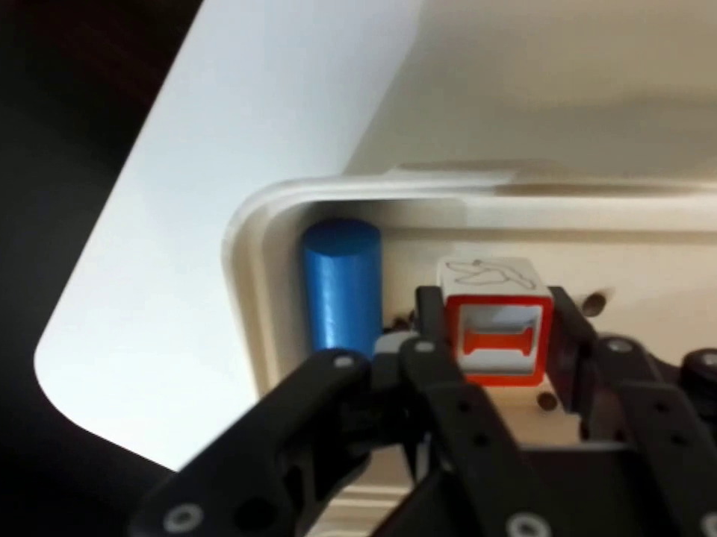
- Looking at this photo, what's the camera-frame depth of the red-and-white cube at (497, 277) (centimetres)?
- Roughly 16.1 cm from the viewpoint.
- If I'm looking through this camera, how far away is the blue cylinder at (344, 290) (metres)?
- 0.197 m.
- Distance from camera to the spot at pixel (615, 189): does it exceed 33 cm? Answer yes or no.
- no
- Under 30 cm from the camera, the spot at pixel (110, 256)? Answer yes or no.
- yes
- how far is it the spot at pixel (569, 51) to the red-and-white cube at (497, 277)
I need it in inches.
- My estimate is 3.2 in.
